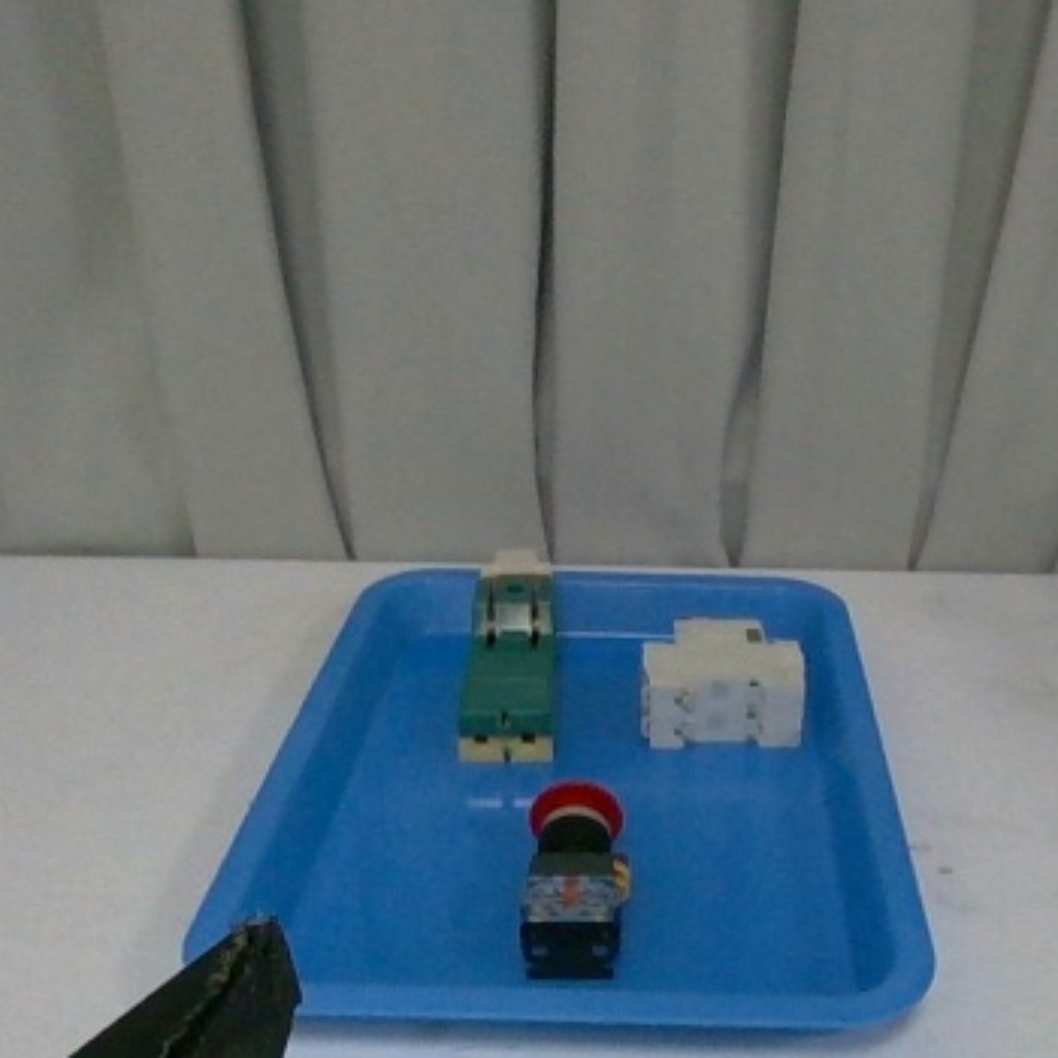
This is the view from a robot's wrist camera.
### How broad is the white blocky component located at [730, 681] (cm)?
7.6 centimetres.

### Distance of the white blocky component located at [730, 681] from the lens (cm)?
57.6 centimetres.

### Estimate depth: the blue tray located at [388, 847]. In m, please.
0.523 metres.

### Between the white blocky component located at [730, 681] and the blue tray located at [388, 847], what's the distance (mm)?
176 millimetres.

